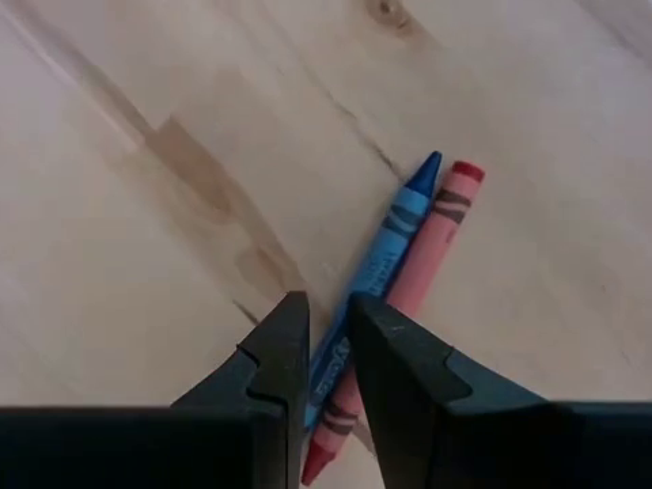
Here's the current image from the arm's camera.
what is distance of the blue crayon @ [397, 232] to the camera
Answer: 11.5 centimeters.
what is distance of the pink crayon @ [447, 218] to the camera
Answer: 11.4 centimeters.
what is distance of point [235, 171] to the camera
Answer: 12.0 centimeters.
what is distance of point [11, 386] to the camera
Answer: 12.2 centimeters.
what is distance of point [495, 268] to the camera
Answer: 11.8 centimeters.
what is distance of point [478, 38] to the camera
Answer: 11.8 centimeters.
